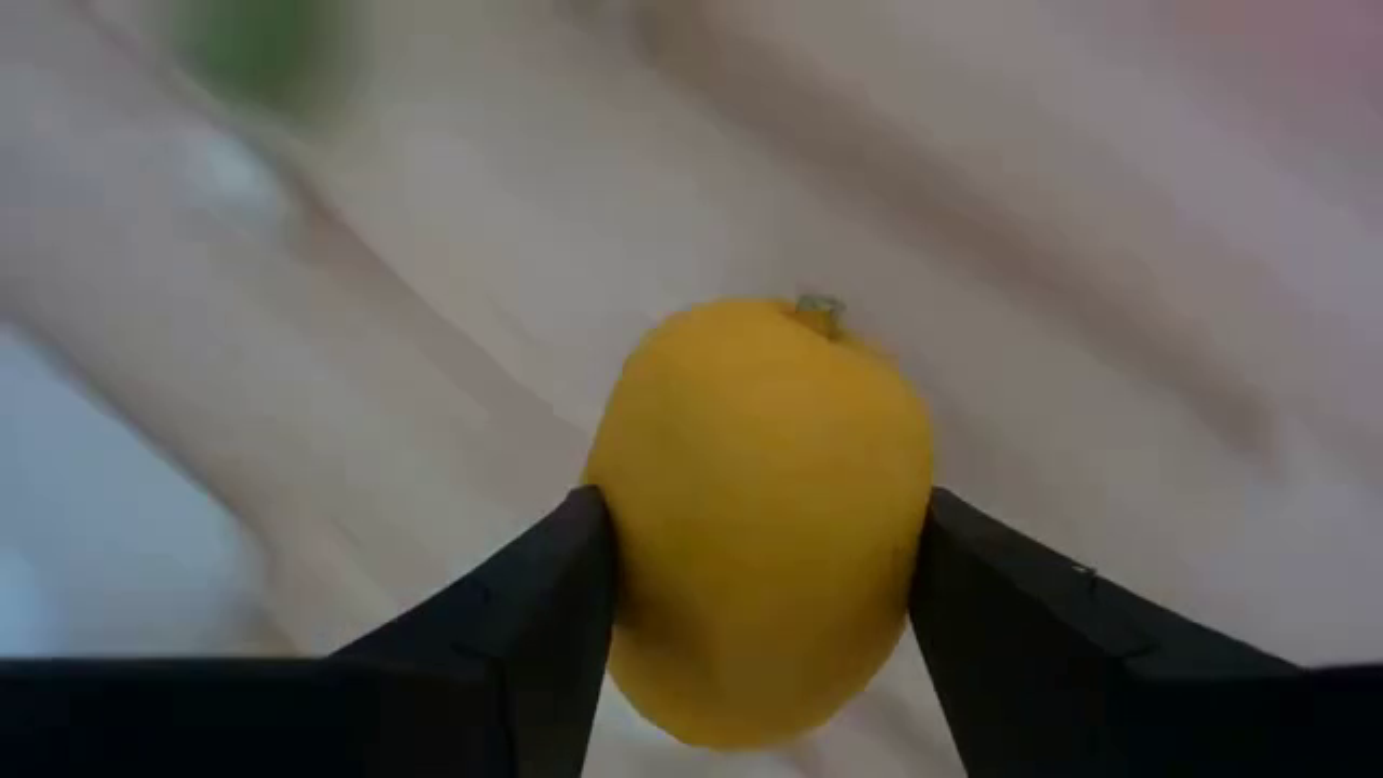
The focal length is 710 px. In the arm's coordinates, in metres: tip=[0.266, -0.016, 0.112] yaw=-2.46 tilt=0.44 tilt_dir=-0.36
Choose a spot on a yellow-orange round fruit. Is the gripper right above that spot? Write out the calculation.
Yellow-orange round fruit: pixel (759, 519)
Spot straight below the gripper: (766, 513)
Gap right in the picture ≈ 0.002 m
Gap up in the picture ≈ 0.002 m
Picture right, in the arm's axes = (cos(yaw), sin(yaw)) = (cos(-2.46), sin(-2.46)) = (-0.777, -0.630)
Picture up, in the arm's axes = (-sin(yaw), cos(yaw)) = (0.630, -0.777)
Move = gap right × picture right + gap up × picture up = 0.002 × (-0.777, -0.630) + 0.002 × (0.630, -0.777) = (0.000, -0.003) m
New position = tip + move = (0.266, -0.016) + (0.000, -0.003) = (0.266, -0.019) m
Distance to move = √(0.000² + (-0.003)²) = 0.003 m
Lined up (within 0.02 m)? 0.003 < 0.02, so yes
